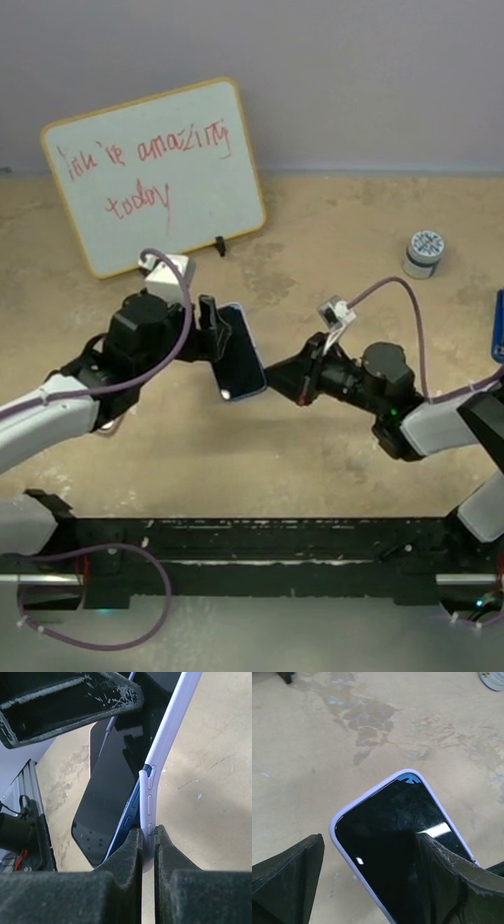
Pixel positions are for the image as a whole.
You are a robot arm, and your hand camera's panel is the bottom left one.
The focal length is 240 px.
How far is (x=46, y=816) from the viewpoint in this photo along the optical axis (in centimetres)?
49.2

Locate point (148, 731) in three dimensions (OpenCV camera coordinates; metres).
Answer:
(0.014, -0.040, 0.143)

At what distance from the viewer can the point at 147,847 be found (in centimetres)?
11.1

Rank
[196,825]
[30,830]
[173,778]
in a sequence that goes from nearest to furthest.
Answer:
[196,825] → [173,778] → [30,830]

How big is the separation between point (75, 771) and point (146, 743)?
1.183 feet

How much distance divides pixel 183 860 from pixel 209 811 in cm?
16.0

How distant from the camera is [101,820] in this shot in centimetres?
15.8

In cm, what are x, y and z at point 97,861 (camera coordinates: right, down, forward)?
(-1.7, 3.8, 14.5)

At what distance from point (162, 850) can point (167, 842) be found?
1.2 cm

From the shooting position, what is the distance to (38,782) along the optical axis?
599 mm

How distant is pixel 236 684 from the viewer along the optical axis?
0.279 meters

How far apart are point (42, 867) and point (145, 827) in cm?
33.0

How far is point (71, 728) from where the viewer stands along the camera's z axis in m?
0.149

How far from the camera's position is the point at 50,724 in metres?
0.151

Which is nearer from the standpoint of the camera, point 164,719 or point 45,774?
point 164,719

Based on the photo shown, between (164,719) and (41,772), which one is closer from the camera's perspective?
(164,719)

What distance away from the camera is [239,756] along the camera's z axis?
23.4 centimetres
